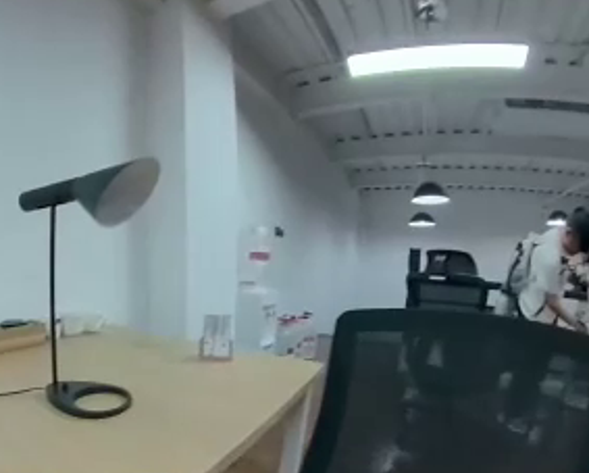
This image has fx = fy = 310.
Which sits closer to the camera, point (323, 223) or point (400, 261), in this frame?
point (323, 223)
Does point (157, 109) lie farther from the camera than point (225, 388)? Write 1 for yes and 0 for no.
1
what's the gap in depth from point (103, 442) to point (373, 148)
4.6 m
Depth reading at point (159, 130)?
1.6 m
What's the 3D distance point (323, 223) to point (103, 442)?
4.3 m
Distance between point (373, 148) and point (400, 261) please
1.8 m
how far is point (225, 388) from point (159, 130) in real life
1.4 m
